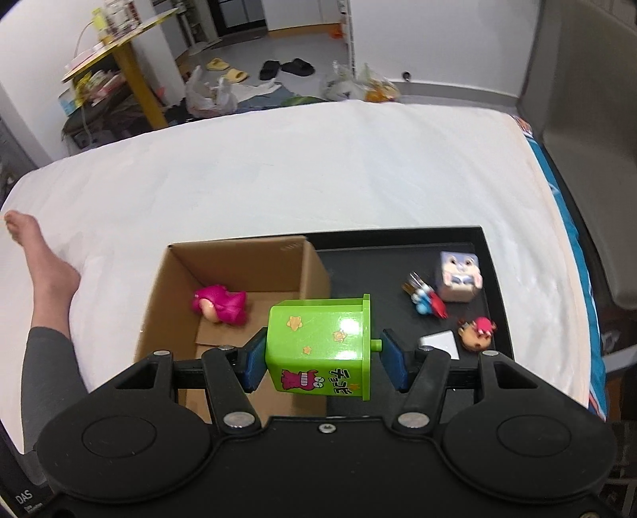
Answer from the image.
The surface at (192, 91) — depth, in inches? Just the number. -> 48.5
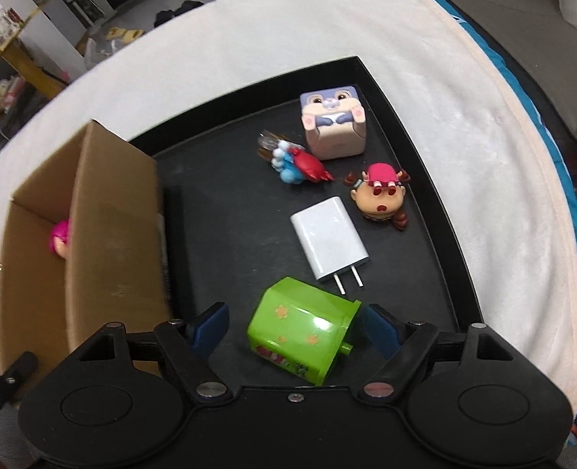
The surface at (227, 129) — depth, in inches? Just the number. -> 10.0
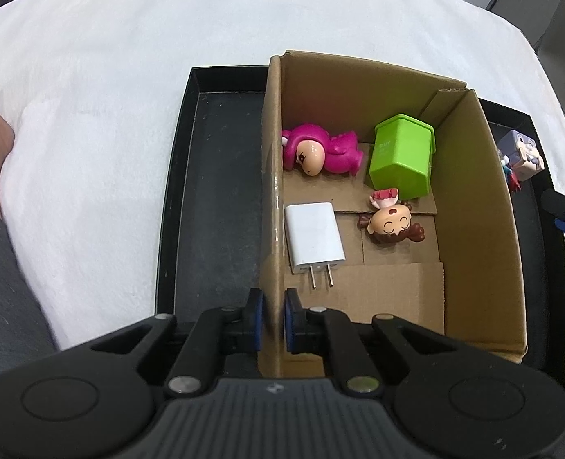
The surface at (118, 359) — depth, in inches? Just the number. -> 2.5
